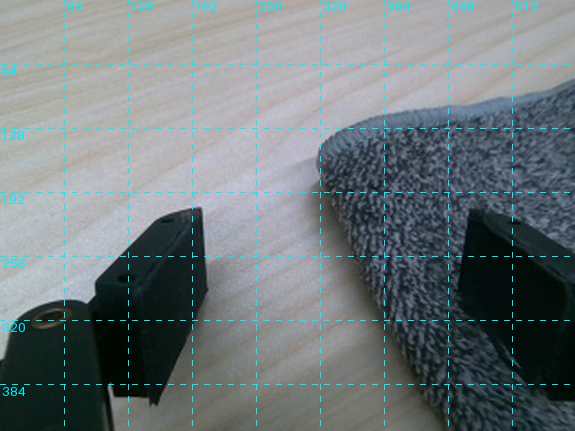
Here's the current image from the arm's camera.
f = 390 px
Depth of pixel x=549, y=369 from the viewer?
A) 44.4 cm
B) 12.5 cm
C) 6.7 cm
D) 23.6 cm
C) 6.7 cm

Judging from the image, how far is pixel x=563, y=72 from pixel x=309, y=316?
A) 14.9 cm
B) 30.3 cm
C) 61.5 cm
A) 14.9 cm

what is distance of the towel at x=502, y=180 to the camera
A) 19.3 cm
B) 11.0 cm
B) 11.0 cm

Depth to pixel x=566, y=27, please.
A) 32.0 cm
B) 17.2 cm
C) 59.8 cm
B) 17.2 cm

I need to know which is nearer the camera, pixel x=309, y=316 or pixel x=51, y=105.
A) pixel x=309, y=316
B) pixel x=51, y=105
A) pixel x=309, y=316

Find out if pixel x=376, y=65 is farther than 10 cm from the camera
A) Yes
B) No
A) Yes

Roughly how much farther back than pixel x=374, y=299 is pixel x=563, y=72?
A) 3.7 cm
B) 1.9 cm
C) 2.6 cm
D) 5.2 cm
D) 5.2 cm

